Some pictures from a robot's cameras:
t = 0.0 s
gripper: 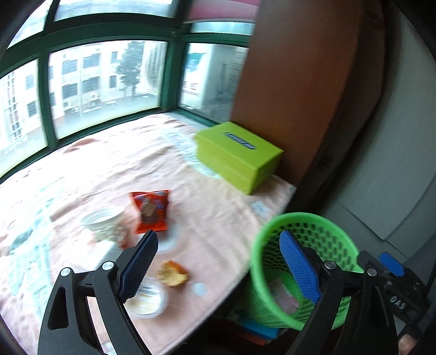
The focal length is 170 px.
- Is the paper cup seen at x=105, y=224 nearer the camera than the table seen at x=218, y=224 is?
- Yes.
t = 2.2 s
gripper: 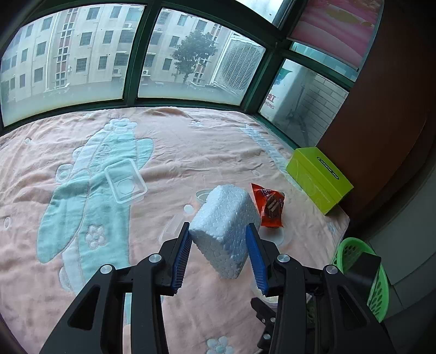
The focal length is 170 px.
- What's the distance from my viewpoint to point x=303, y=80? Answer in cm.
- Approximately 85.9 cm.
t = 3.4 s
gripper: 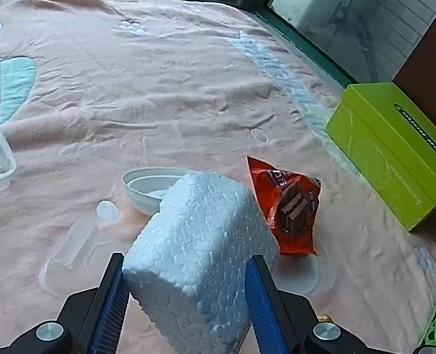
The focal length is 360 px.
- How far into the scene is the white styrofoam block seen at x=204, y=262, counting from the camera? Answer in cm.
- The camera is 11.8 cm from the white styrofoam block seen at x=204, y=262.
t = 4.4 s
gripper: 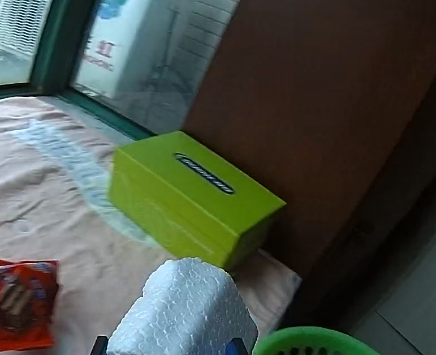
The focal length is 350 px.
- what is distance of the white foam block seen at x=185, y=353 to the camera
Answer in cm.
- Looks like 10.5 cm.
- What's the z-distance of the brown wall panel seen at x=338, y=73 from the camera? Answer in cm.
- Somewhere near 45.8 cm.
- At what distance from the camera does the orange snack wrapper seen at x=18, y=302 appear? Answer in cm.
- Depth: 23.4 cm.
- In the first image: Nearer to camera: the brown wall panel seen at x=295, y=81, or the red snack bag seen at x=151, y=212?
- That's the red snack bag.
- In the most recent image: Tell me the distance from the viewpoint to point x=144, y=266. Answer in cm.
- Depth: 40.1 cm.
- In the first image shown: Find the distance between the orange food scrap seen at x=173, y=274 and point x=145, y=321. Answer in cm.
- Somewhere around 9.6 cm.
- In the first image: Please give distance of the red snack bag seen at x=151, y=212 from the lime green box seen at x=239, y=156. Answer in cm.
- Best guess: 23.6 cm.
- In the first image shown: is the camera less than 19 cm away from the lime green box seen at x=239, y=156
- No.
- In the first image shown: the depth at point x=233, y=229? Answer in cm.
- Roughly 33.8 cm from the viewpoint.
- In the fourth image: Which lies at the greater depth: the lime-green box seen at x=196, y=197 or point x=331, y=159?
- That would be point x=331, y=159.
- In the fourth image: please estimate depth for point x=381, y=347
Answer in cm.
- 70.4 cm, roughly.
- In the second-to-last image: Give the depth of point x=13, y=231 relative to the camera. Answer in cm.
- 23.2 cm from the camera.
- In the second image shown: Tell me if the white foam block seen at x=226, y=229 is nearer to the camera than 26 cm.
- Yes.
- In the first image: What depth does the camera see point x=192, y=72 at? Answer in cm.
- 90.4 cm, roughly.
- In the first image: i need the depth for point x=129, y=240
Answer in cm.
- The camera is 27.4 cm from point x=129, y=240.
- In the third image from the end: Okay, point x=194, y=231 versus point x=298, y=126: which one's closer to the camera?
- Point x=194, y=231 is nearer.
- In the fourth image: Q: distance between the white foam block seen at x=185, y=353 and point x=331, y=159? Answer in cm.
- Best guess: 42.7 cm.
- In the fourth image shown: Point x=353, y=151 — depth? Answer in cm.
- 47.0 cm or so.
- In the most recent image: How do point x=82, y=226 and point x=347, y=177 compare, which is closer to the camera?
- It looks like point x=82, y=226 is nearer.
